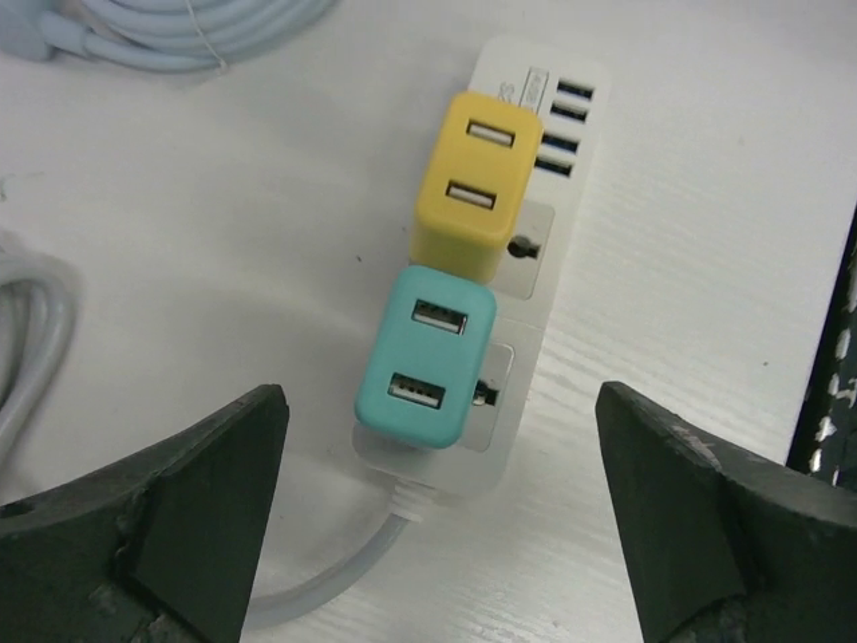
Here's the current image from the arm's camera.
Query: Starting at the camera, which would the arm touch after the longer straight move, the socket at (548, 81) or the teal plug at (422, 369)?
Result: the socket
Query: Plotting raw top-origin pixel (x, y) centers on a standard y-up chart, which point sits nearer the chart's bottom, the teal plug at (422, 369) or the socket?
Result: the socket
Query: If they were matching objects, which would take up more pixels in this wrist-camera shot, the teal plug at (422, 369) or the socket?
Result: the teal plug
